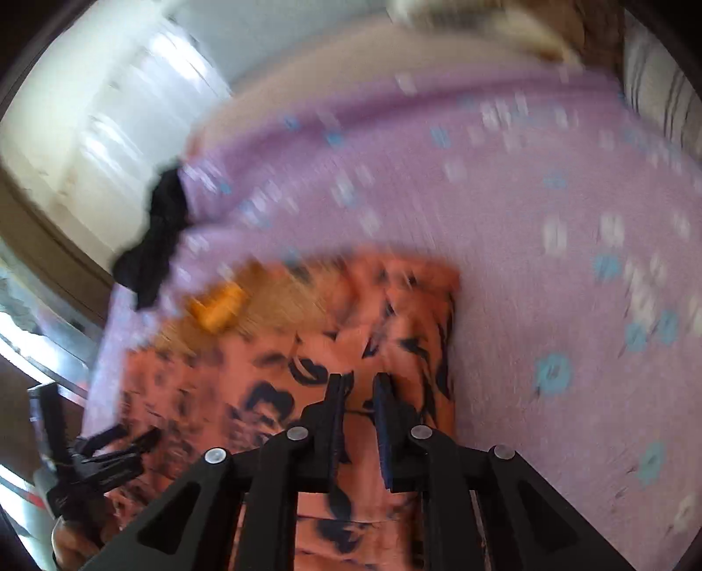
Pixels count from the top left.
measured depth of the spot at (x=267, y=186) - 15 inches
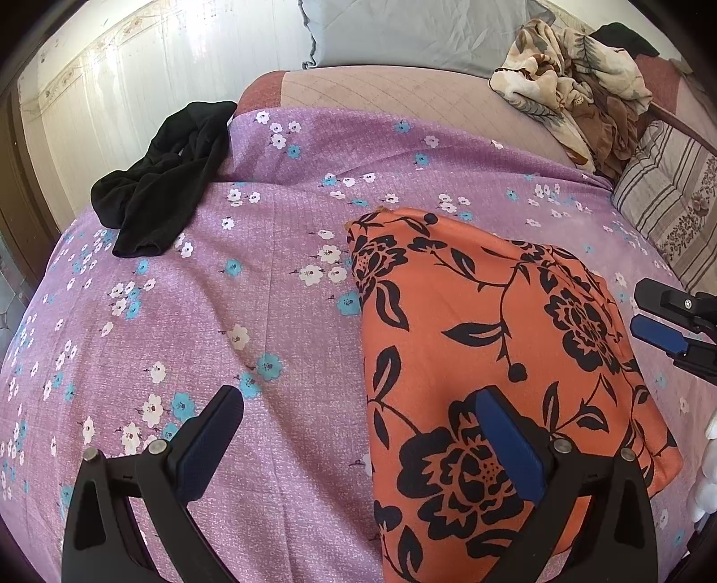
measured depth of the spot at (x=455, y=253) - 7 inches
